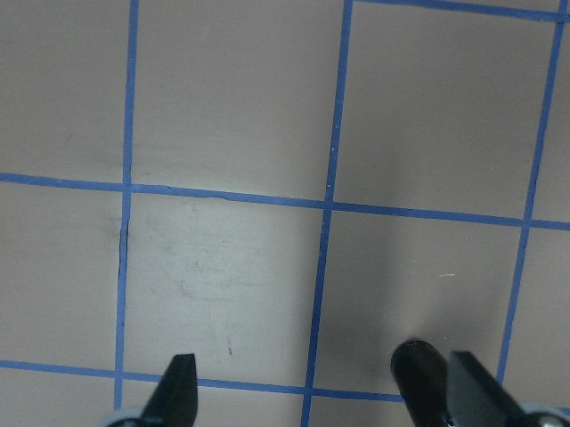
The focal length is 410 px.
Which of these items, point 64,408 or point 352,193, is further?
point 64,408

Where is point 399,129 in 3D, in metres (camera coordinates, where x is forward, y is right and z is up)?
(0.481, 0.129, 0.097)

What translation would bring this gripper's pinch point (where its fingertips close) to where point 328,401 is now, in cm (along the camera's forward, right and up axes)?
(36.3, 3.8, -18.2)

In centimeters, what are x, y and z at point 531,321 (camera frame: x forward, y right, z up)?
(51.1, 30.1, -13.6)

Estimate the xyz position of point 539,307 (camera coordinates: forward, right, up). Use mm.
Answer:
(508, 310, -117)

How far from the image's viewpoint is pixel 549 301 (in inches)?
19.98

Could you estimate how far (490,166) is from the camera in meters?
0.49

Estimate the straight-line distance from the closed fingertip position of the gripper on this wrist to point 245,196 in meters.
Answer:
0.34

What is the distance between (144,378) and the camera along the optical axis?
519mm

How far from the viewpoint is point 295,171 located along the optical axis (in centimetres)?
48.7

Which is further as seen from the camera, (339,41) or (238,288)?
(238,288)

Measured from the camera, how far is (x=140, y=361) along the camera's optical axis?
51.6cm

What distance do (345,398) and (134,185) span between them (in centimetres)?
37.2

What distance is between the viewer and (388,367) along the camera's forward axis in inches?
20.39

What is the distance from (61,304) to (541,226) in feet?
1.95

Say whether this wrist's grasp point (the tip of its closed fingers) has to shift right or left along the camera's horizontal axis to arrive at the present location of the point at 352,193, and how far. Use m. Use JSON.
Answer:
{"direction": "right", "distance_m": 0.063}

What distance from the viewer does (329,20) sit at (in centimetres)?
46.5

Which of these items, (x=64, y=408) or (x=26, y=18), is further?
(x=64, y=408)

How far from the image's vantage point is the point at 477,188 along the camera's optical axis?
0.49 meters

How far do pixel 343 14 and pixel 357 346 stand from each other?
39.5 centimetres

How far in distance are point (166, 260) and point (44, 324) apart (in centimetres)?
17.5

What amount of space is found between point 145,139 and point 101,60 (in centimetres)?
10.0

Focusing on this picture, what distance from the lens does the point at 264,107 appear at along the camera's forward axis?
0.48 metres

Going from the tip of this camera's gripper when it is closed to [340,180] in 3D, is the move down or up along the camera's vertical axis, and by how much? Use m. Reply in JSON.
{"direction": "up", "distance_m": 0.097}

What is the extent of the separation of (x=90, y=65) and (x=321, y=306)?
0.39 metres
